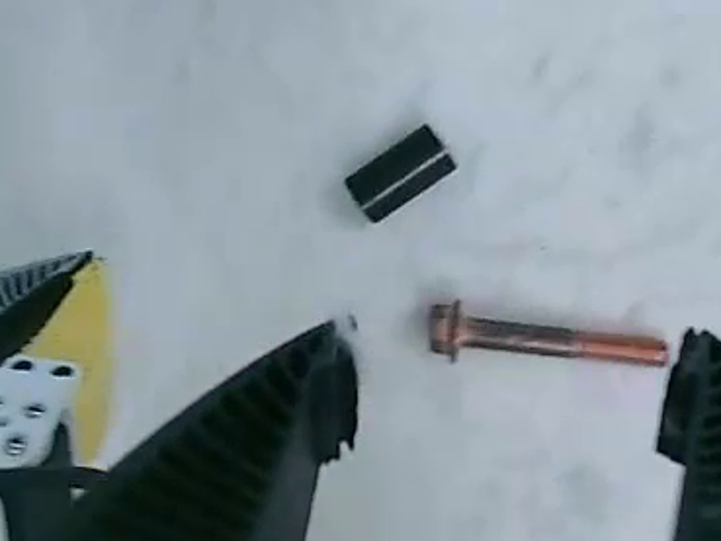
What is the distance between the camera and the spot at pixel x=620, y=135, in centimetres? 26.5 centimetres
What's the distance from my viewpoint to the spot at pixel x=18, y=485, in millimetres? 211 millimetres
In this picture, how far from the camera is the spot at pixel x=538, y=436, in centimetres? 27.6 centimetres
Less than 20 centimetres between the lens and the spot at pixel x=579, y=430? no
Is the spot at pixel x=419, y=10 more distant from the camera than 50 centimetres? no
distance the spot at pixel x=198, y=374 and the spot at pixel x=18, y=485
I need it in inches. 3.7 inches
